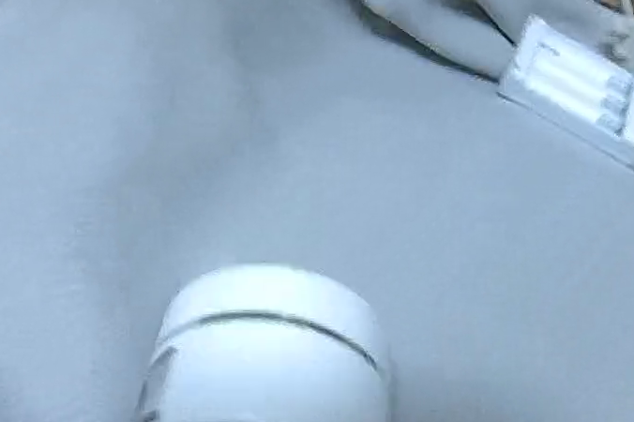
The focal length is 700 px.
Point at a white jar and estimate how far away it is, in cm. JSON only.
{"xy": [265, 402], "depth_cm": 11.6}
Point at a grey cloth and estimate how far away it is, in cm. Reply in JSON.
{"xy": [26, 187], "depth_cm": 18.0}
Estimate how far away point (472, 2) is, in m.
0.30
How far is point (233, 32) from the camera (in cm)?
23.1
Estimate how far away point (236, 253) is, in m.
0.20
